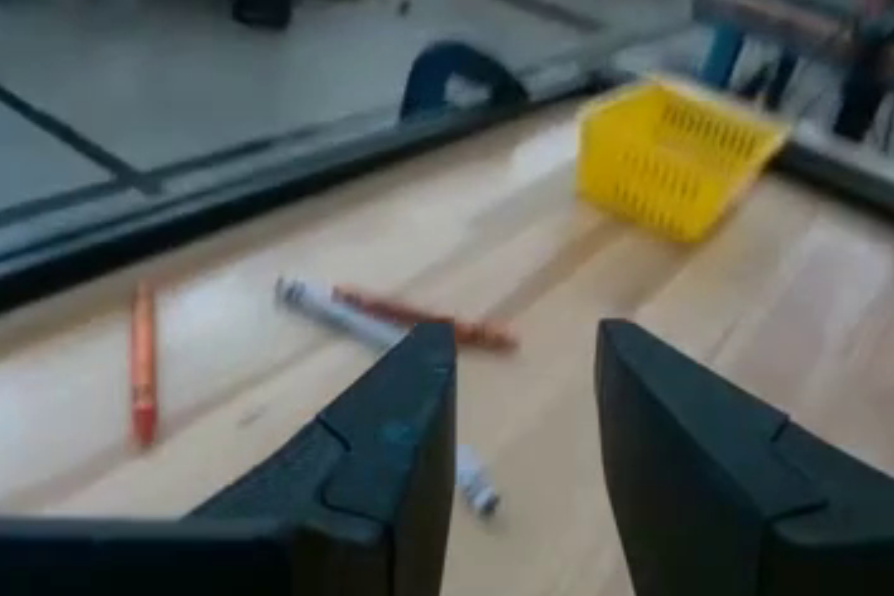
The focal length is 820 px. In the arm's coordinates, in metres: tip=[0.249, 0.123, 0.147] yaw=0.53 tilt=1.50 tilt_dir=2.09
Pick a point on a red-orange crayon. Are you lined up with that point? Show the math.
Red-orange crayon: pixel (142, 327)
Spot straight below the gripper: below the image
Offset right in the image: about -0.111 m
Offset up in the image: about 0.194 m
Image right, in the arm's axes = (cos(yaw), sin(yaw)) = (cos(0.53), sin(0.53)) = (0.863, 0.506)
Image up, in the arm's axes = (-sin(yaw), cos(yaw)) = (-0.506, 0.863)
Move = offset right * image right + offset up * image up = -0.111 * (0.863, 0.506) + 0.194 * (-0.506, 0.863) = (-0.194, 0.111) m
New position = tip + move = (0.249, 0.123) + (-0.194, 0.111) = (0.055, 0.234) m
Distance to move = sqrt((-0.194)^2 + 0.111^2) = 0.224 m
Lined up (within 0.02 m)? 0.224 >= 0.02, so no
